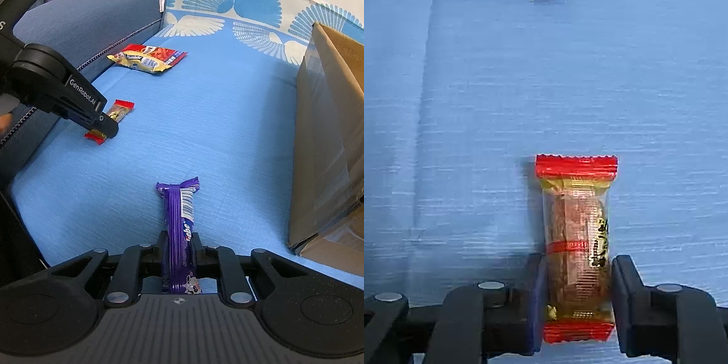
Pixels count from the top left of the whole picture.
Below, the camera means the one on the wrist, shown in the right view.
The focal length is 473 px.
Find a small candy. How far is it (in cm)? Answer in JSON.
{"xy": [576, 229], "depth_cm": 15.6}
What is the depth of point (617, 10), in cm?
24.2
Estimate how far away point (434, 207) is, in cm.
17.8
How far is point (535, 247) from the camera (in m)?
0.178
